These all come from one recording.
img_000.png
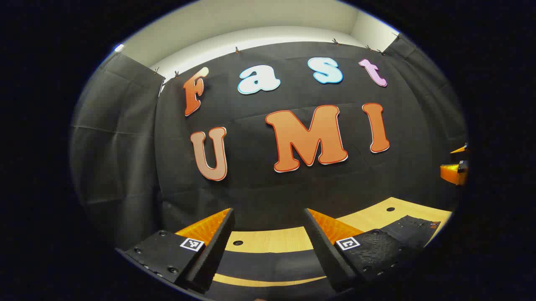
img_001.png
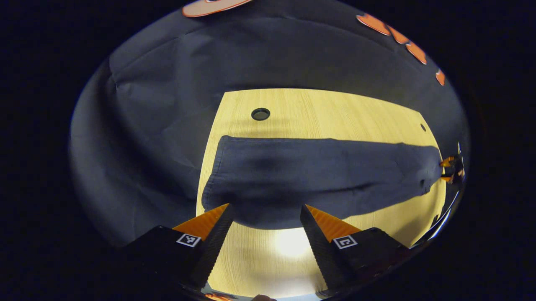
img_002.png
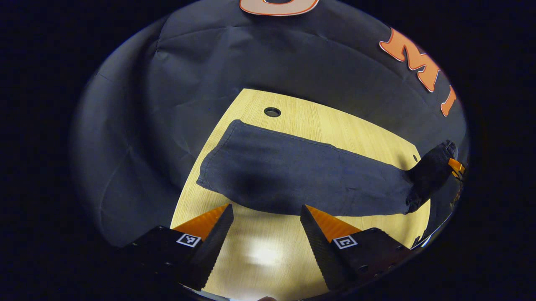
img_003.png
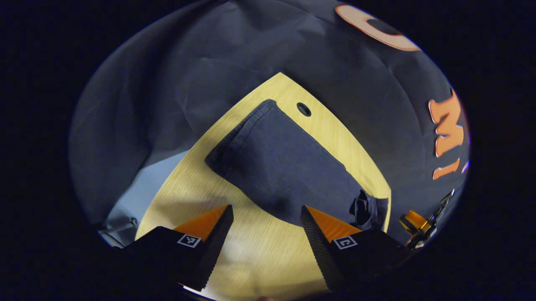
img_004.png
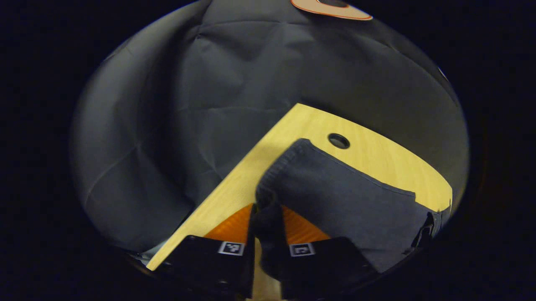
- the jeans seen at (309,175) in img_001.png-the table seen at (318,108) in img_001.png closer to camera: the jeans
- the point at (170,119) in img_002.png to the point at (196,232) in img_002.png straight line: 503 millimetres
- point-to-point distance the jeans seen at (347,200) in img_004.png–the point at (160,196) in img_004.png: 764 millimetres
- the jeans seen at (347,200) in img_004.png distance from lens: 189 millimetres
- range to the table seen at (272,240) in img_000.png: 584 millimetres
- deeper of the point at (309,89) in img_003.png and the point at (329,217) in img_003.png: the point at (309,89) in img_003.png
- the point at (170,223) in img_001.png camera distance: 435 millimetres
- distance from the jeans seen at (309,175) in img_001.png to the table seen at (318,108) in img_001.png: 241 millimetres
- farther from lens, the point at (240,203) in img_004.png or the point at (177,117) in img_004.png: the point at (177,117) in img_004.png
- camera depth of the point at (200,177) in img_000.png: 761 millimetres
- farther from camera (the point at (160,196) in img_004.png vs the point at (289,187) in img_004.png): the point at (160,196) in img_004.png
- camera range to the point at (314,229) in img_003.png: 95 millimetres
